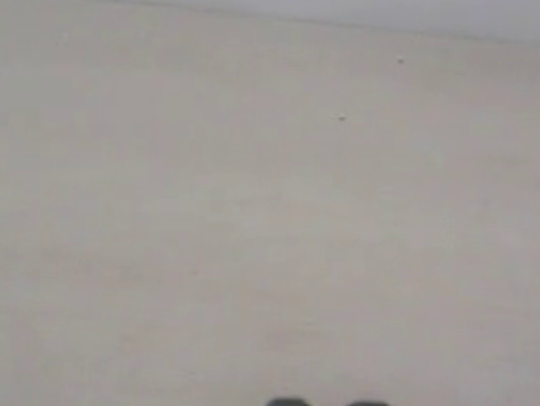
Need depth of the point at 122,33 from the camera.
I'd estimate 0.656 m.
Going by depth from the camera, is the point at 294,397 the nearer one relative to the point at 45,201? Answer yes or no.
yes
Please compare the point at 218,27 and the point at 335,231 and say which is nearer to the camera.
The point at 335,231, I think.
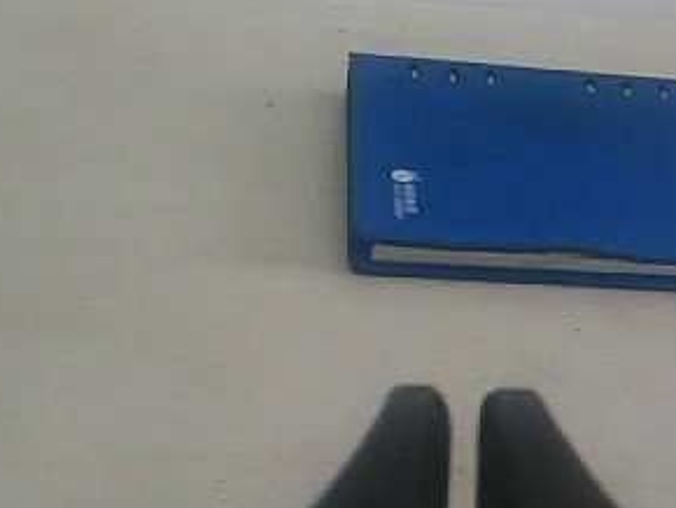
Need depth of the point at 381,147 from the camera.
I'd estimate 0.512 m.
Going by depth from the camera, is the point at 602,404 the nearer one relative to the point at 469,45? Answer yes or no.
yes
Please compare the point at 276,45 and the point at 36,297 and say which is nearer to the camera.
The point at 36,297, I think.
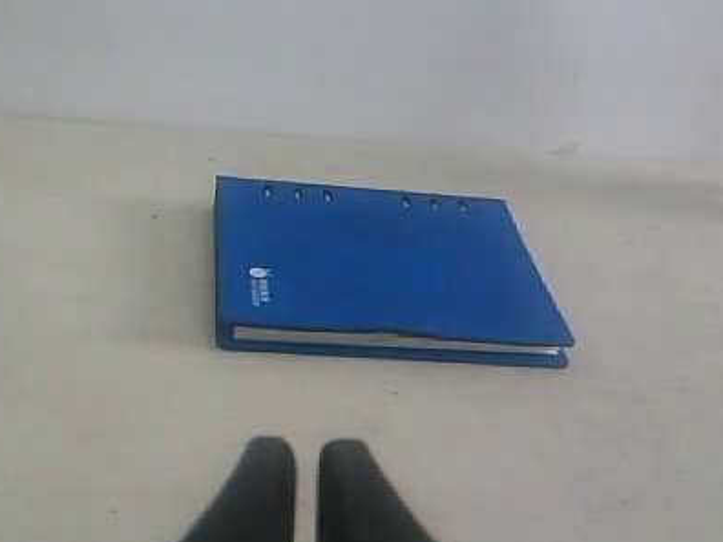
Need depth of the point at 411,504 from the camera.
I'd estimate 0.389 m.
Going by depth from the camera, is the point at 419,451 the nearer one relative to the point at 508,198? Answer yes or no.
yes
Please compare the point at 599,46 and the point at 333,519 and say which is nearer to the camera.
The point at 333,519, I think.
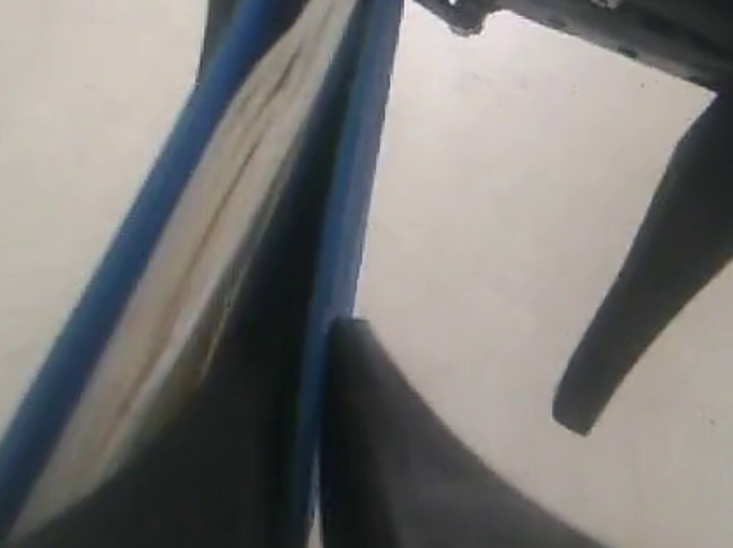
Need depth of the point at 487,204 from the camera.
I'd estimate 0.399 m.
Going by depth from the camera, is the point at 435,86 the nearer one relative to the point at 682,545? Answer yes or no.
no
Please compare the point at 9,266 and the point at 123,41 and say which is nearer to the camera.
The point at 9,266, I think.
